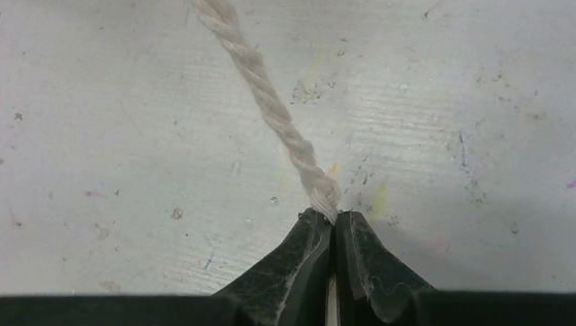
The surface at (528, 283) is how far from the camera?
about 15.4cm
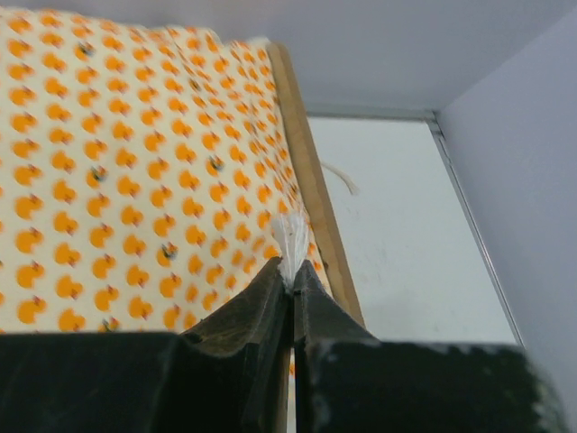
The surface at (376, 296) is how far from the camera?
about 57.6cm
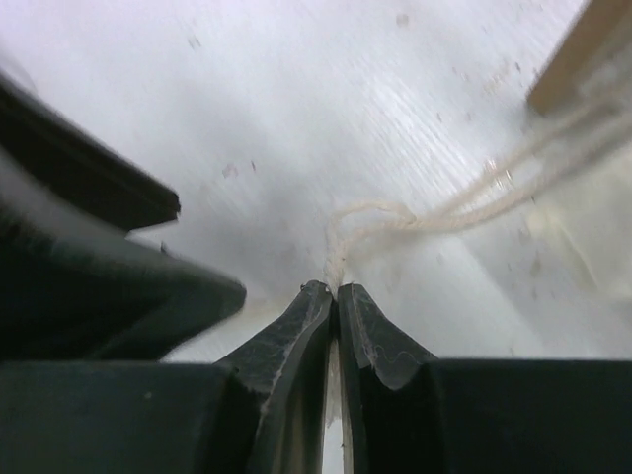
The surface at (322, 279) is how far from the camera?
about 24.4cm
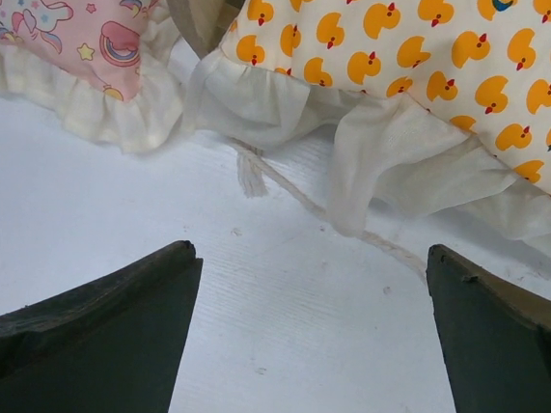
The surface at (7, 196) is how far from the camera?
about 36.4cm
